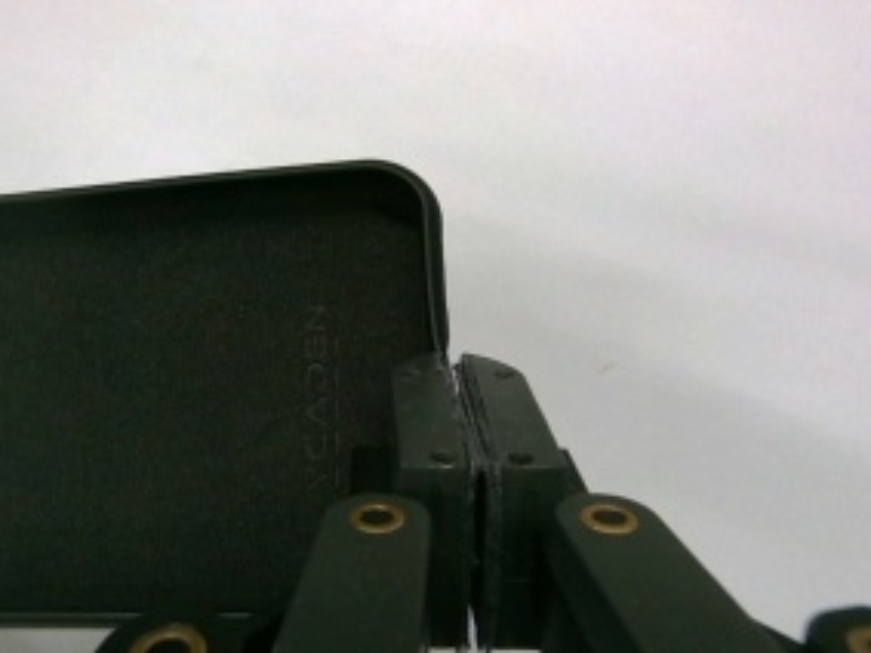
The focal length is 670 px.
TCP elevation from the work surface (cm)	7.3
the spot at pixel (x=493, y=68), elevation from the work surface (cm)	0.0
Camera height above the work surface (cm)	17.6
